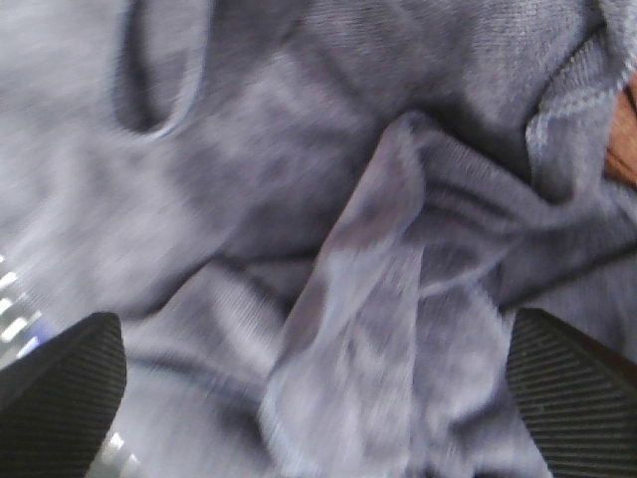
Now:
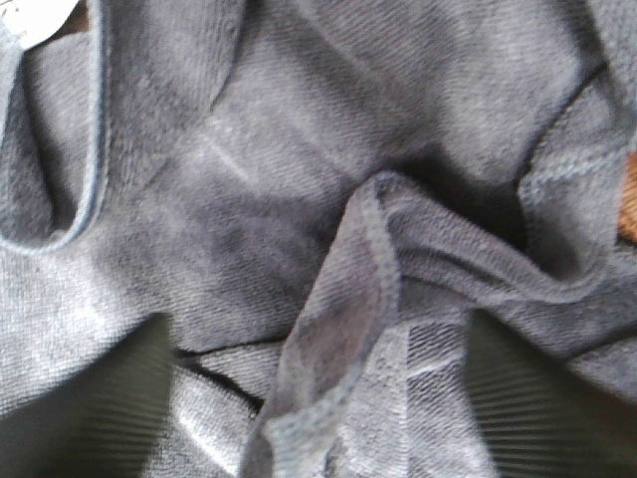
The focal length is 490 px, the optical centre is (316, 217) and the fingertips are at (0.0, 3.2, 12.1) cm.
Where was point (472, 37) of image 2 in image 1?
out of view
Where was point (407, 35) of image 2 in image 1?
out of view
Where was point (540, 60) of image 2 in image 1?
[551, 15]
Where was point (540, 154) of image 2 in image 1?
[546, 98]
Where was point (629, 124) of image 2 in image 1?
[617, 69]
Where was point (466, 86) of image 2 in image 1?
[489, 39]
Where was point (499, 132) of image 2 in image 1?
[514, 78]
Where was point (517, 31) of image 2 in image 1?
out of view
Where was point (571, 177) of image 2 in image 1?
[570, 116]
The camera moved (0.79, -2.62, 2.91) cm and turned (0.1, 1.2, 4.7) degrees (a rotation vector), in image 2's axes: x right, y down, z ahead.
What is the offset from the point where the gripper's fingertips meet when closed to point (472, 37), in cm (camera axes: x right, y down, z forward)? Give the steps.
Match in image 1: out of view, so can't triangulate
Depth by eye ≈ 12.1 cm
Right of the camera = (x - centre x) · depth / focal length = (472 - 316) · 12.1 / 490 = 3.9 cm
Down from the camera = (y - centre y) · depth / focal length = (37 - 217) · 12.1 / 490 = -4.4 cm
From the fingertips = (right, down, depth) - fingertips = (3.9, -4.4, 12.1) - (0.0, 3.2, 12.1) = (3.9, -7.6, 0.0) cm
Would closing now pinch that exact spot? no
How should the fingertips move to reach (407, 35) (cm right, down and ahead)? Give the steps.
Match in image 1: out of view, so can't triangulate
Depth by eye ≈ 12.8 cm
Right of the camera = (x - centre x) · depth / focal length = (407 - 316) · 12.8 / 490 = 2.4 cm
Down from the camera = (y - centre y) · depth / focal length = (35 - 217) · 12.8 / 490 = -4.8 cm
From the fingertips = (right, down, depth) - fingertips = (2.4, -4.8, 12.8) - (0.0, 3.2, 12.1) = (2.4, -8.0, 0.7) cm
Would closing now pinch that exact spot? no
